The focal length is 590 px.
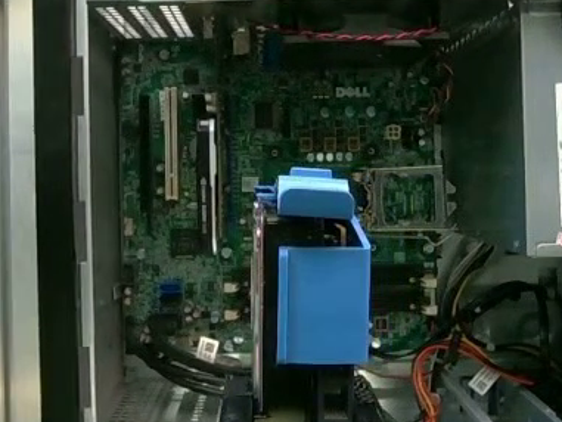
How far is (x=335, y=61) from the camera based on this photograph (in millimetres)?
370

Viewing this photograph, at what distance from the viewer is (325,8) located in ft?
0.99

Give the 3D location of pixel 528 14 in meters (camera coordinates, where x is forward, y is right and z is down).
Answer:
(0.309, 0.134, -0.106)

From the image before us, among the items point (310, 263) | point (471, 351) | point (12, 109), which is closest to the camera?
point (310, 263)

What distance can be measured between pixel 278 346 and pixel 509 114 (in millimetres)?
256

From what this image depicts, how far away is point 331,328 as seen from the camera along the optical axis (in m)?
0.13

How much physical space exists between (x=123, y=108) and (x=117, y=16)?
8.8 cm

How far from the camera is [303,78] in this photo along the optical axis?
44.7cm

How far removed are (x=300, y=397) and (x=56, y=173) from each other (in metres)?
0.20

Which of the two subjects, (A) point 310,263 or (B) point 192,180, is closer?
(A) point 310,263

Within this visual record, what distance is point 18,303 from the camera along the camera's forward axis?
18.51 inches

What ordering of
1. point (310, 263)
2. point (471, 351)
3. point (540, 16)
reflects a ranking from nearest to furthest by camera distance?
point (310, 263) → point (540, 16) → point (471, 351)

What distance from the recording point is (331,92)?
0.45m

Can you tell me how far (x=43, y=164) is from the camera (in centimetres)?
29.3

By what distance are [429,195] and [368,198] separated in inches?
1.90

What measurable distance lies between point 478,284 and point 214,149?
23.7cm

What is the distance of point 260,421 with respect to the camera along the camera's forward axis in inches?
5.41

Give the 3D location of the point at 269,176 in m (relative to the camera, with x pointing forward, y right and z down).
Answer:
(0.452, -0.009, -0.027)

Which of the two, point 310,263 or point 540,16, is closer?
point 310,263

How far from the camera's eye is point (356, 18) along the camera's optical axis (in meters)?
0.31

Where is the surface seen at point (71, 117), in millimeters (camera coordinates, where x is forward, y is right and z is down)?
(293, -107, -48)

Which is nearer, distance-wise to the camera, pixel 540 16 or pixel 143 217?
pixel 540 16
